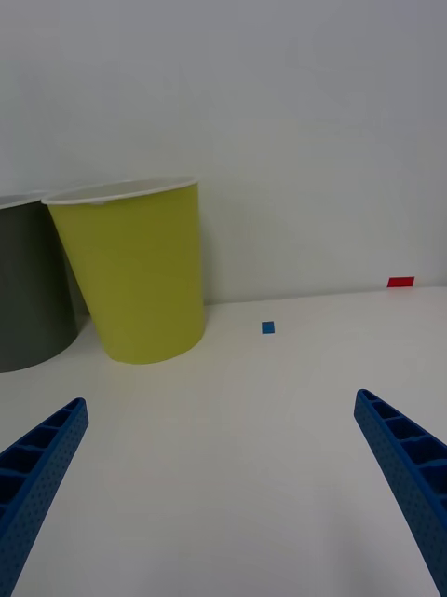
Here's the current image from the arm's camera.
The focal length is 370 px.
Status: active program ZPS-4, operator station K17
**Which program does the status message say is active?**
The active program is ZPS-4.

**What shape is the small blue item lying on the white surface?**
It looks like a small square or cube.

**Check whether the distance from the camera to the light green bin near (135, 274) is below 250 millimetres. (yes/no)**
no

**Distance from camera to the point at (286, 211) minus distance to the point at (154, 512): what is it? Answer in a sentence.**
That's about 278 millimetres.

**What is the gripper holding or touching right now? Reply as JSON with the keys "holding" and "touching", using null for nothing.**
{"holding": null, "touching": null}

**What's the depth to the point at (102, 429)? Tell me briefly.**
Looks like 412 millimetres.

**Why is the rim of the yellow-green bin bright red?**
It isn't red; the rim is whitish.

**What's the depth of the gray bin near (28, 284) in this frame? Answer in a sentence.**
It's about 530 millimetres away.

